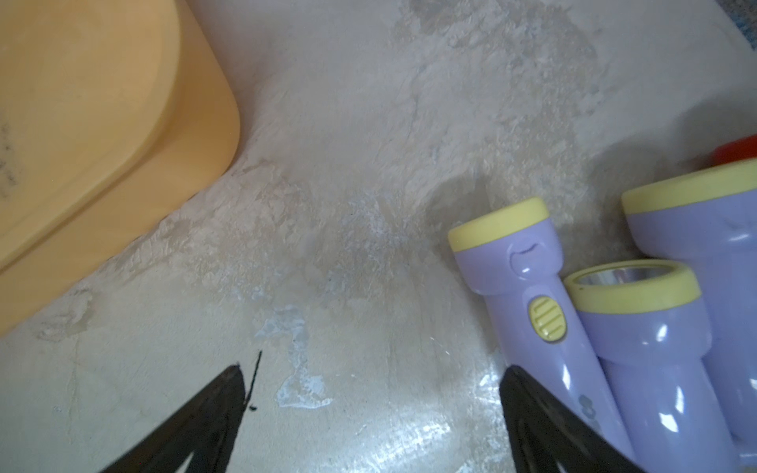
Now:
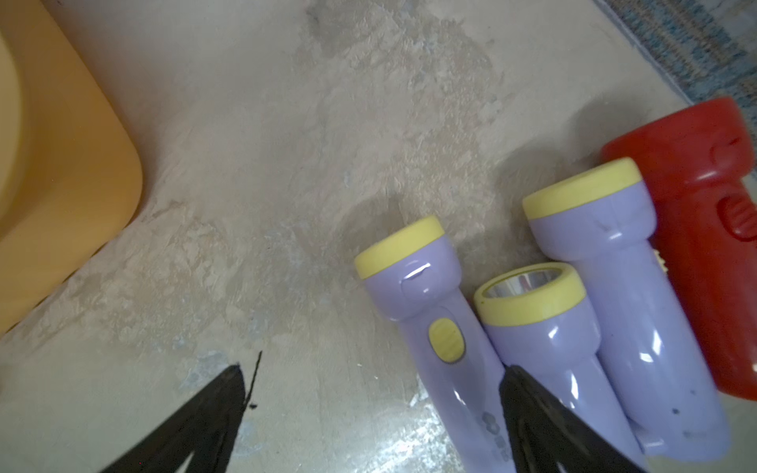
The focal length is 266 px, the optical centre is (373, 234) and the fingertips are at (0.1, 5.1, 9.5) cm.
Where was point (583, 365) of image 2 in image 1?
[688, 367]
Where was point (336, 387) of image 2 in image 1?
[406, 357]
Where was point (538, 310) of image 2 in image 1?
[648, 301]
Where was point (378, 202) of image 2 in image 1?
[465, 182]
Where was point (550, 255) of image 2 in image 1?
[650, 252]
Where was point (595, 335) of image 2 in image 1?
[706, 338]
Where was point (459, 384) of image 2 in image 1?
[555, 364]
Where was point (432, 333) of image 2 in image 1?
[533, 310]
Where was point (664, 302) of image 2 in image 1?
out of view
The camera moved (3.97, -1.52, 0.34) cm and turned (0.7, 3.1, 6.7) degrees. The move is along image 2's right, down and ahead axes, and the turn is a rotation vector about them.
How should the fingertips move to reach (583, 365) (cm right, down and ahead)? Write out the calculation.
Same point in image 1: (688, 367)
Lens distortion: small
With the camera's turn undone = (688, 367) rotated by (-0.7, -3.1, -6.7) degrees = (669, 328)
Disparity in x = 669 - 583 = 86 px
Pixels from centre = 669 - 373 = 296 px
Depth = (focal length · move right - pixels from centre · move ahead) / disparity = (266 · 3.97 - 296 · 0.34) / 86 = (1056.02 - 100.64) / 86 = 955.38 / 86 = 11.1 cm
Right of the camera ≈ 8.8 cm
Down from the camera ≈ 5.2 cm
Offset = (right, down, depth) - fingertips = (8.8, 5.2, 11.1) - (0.1, 5.1, 9.5) = (8.7, 0.1, 1.6) cm
Between the fingers? no
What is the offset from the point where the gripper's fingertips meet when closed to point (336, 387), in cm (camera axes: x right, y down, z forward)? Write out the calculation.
Same point in image 1: (406, 357)
Lens distortion: small
With the camera's turn undone = (406, 357) rotated by (-0.7, -3.1, -6.7) degrees = (406, 356)
Disparity in x = 406 - 336 = 70 px
Pixels from centre = 406 - 373 = 33 px
Depth = (focal length · move right - pixels from centre · move ahead) / disparity = (266 · 3.97 - 33 · 0.34) / 70 = (1056.02 - 11.22) / 70 = 1044.8 / 70 = 14.9 cm
Right of the camera ≈ -2.1 cm
Down from the camera ≈ 8.0 cm
Offset = (right, down, depth) - fingertips = (-2.1, 8.0, 14.9) - (0.1, 5.1, 9.5) = (-2.2, 2.9, 5.4) cm
Between the fingers? no
